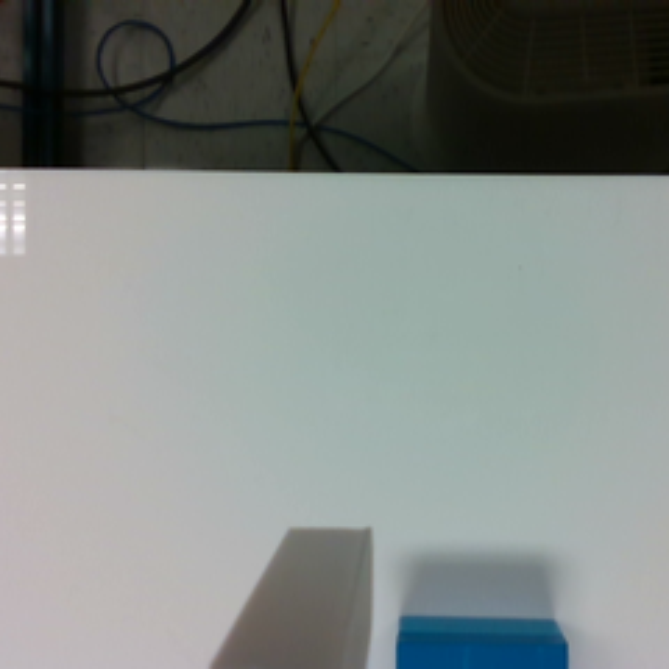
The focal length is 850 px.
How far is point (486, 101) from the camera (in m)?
0.875
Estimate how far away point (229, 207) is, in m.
0.367
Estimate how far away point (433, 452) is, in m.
0.369
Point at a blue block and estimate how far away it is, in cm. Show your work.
Pixel: (430, 642)
Edge pixels: (400, 642), (564, 642)
Apparent span = 564 - 400 = 164 px
Real span ≈ 6.6 cm
Distance from the camera = focal length · real span / apparent span = 850 · 6.6 / 164 = 34.2 cm
